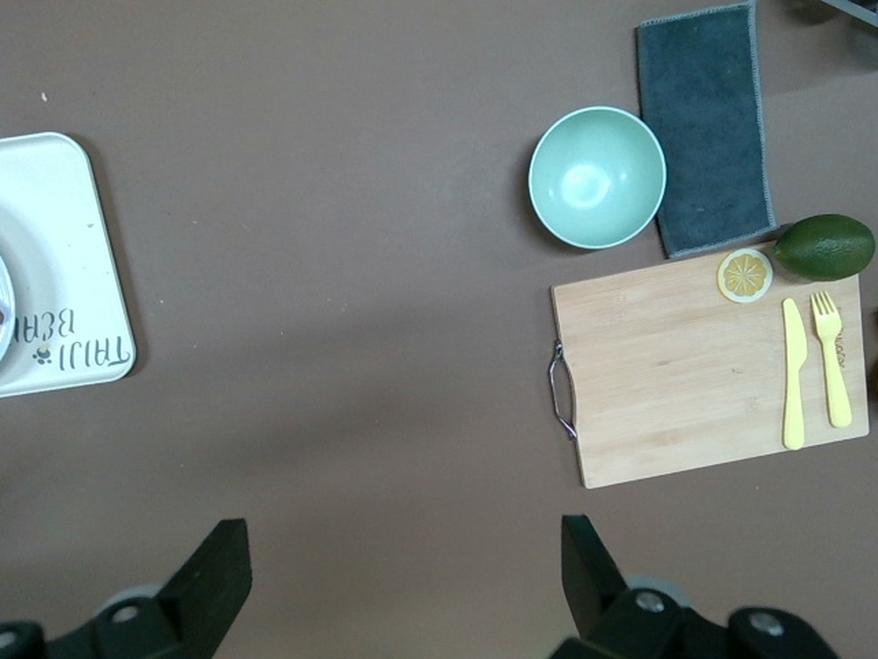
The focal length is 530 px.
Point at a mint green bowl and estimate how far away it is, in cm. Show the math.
Location: (598, 175)
Opposite edges: (547, 227), (647, 127)
Apparent span = √((647 - 547)² + (227 - 127)²) = 141 px
Actual span ≈ 13.3 cm
Distance = focal length × actual span / apparent span = 530 × 13.3 / 141 = 50.0 cm
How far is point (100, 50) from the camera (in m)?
0.538
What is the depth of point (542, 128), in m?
0.552
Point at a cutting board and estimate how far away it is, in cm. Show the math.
Location: (678, 371)
Opposite edges: (698, 257), (735, 460)
Apparent span = √((735 - 698)² + (460 - 257)²) = 206 px
Actual span ≈ 23.6 cm
Distance = focal length × actual span / apparent span = 530 × 23.6 / 206 = 60.7 cm
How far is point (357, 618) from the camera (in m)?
0.638
